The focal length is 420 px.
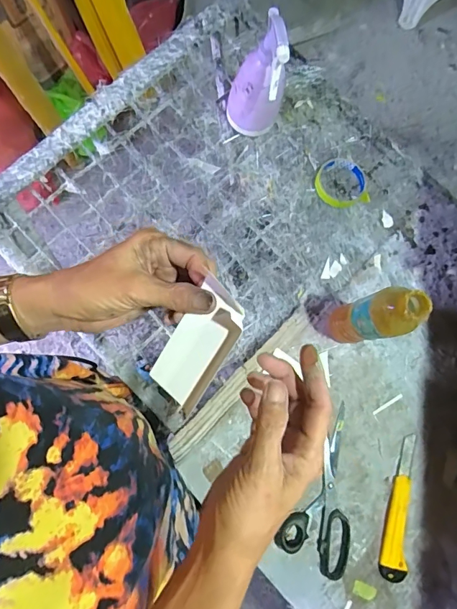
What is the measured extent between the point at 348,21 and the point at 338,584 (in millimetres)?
1899

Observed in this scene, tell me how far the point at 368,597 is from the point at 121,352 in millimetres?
501

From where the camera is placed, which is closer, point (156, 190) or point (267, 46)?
point (267, 46)

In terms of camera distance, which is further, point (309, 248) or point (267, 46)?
point (309, 248)

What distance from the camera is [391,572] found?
0.601 metres

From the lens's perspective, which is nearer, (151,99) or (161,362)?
(161,362)

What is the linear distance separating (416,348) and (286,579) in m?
0.401

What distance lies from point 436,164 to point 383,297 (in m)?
1.314

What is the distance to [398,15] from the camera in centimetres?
172.3

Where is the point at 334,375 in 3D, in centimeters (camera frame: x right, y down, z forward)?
(16.6, 11.2, 65.5)

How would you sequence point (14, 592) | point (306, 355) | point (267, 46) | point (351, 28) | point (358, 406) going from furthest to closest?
point (351, 28) → point (358, 406) → point (267, 46) → point (306, 355) → point (14, 592)

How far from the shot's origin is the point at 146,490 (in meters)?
0.368

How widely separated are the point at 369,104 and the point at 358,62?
7.18 inches

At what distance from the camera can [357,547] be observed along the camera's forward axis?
1.992ft

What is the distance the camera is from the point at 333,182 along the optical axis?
2.334ft

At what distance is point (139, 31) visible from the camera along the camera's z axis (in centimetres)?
141.0

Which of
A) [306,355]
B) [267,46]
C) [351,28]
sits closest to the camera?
[306,355]

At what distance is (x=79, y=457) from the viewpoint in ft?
1.026

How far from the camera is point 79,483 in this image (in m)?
0.298

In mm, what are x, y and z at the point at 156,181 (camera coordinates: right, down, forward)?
(-118, -202, 684)

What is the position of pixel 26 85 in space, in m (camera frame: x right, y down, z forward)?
(-0.578, -0.625, 1.195)

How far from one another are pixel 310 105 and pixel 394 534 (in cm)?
70.1

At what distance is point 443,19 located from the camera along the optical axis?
1.676 m
